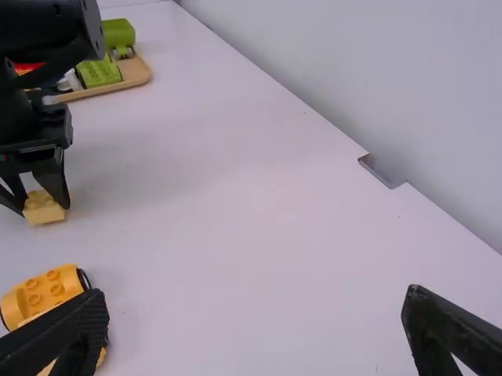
(1) The square pale-yellow plastic block at (x=41, y=211) sits on which side of the fingers, left or right?
Options: right | left
Solution: left
(2) Advance the TCP 38 cm along its approach direction: would it remain short of the square pale-yellow plastic block at (x=41, y=211)?
Options: Yes | No
Solution: No
